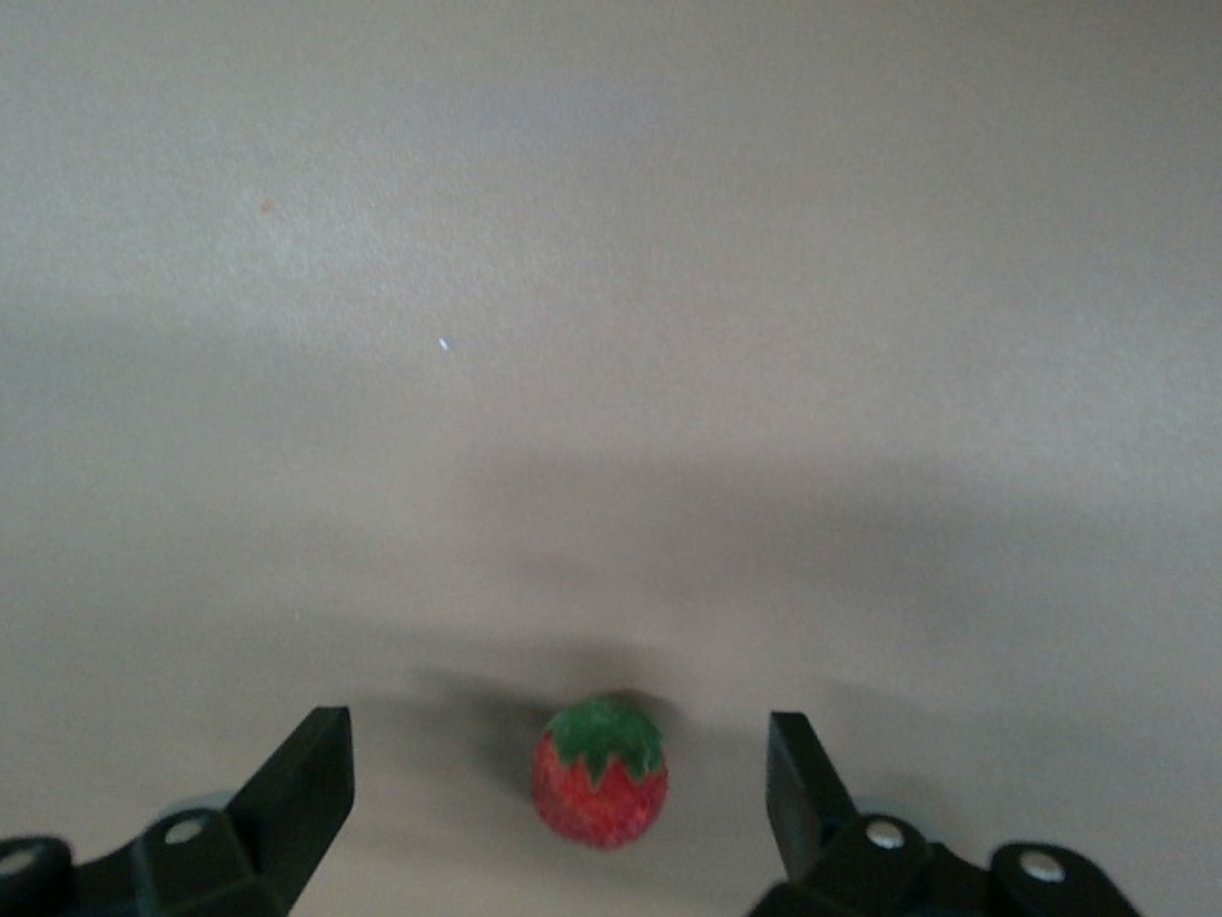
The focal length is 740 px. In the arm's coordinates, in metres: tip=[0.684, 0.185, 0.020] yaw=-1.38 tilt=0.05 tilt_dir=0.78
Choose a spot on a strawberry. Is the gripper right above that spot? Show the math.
Strawberry: at (600, 763)
Where the gripper would land: (570, 712)
Error right in the picture ≈ 0.008 m
Error up in the picture ≈ -0.008 m
Picture right, in the arm's axes = (cos(yaw), sin(yaw)) = (cos(-1.38), sin(-1.38)) = (0.190, -0.982)
Picture up, in the arm's axes = (-sin(yaw), cos(yaw)) = (0.982, 0.190)
Move = error right × picture right + error up × picture up = 0.008 × (0.190, -0.982) + (-0.008) × (0.982, 0.190) = (-0.006, -0.009) m
Goal = tip + move = (0.684, 0.185) + (-0.006, -0.009) = (0.678, 0.176) m
Length of the move = √((-0.006)² + (-0.009)²) = 0.011 m
Lined up (within 0.02 m)? 0.011 < 0.02, so yes
